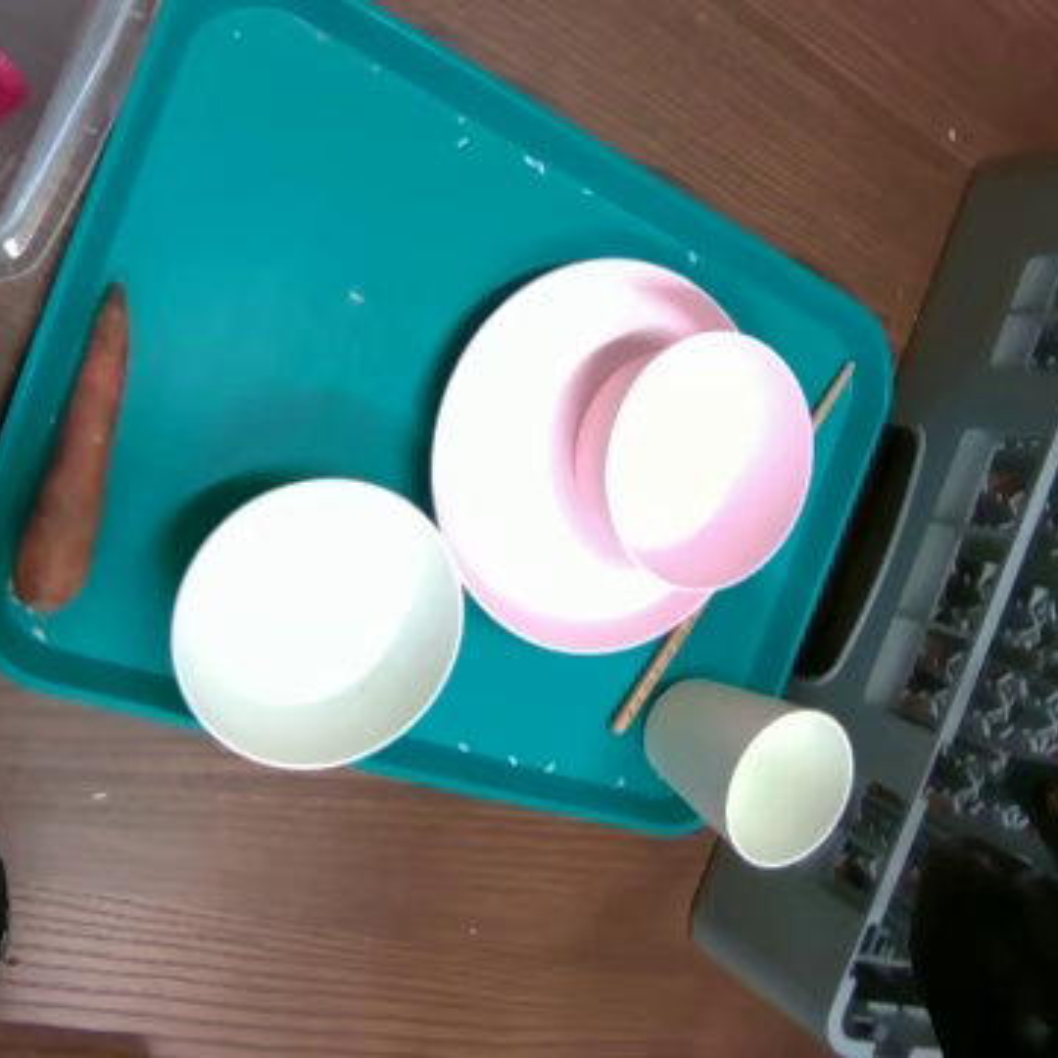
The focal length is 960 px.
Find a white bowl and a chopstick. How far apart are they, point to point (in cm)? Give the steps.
White bowl: at (318, 618), depth ≈ 40.7 cm
Chopstick: at (841, 383), depth ≈ 52.5 cm
Offset across the image ≈ 29.5 cm
Depth offset = 52.5 − 40.7 = 11.8 cm
Total distance = √(offset across the image² + depth offset²) = √(29.5² + 11.8²) = 31.8 cm
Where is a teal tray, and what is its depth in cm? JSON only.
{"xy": [345, 189], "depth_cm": 40.0}
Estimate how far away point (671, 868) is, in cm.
54.4
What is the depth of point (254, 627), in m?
0.395
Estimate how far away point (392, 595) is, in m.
0.413
